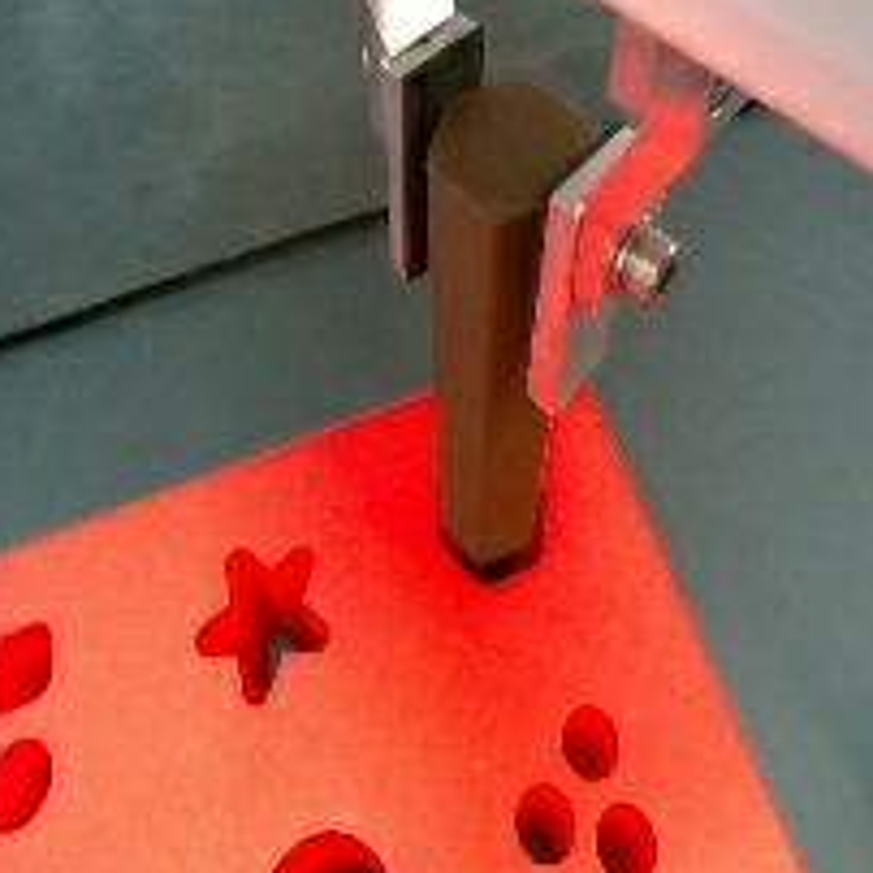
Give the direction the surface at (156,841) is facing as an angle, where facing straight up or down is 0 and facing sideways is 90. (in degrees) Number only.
1
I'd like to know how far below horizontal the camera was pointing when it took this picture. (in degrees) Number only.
55
